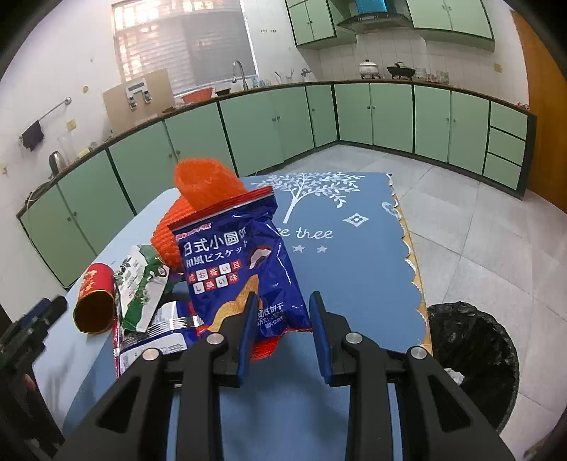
Question: Checking: how far is the spot at pixel (239, 132) from the spot at pixel (148, 183)? [mm]
Answer: around 814 millimeters

Question: Determine whether the spot at pixel (206, 298) is positioned farther from the camera than the spot at pixel (153, 171).
Answer: no

Question: Say how far the spot at pixel (293, 299) is from the spot at pixel (108, 196). [mm]
Answer: around 1591 millimeters

Question: Estimate depth: the spot at pixel (148, 183). [mm]
Answer: around 1286 millimeters

Question: closest to cam between the spot at pixel (293, 299) and the spot at pixel (108, 196)?
Answer: the spot at pixel (293, 299)

Question: From the camera, how far is the spot at pixel (239, 132)? [mm]
Answer: around 1572 millimeters

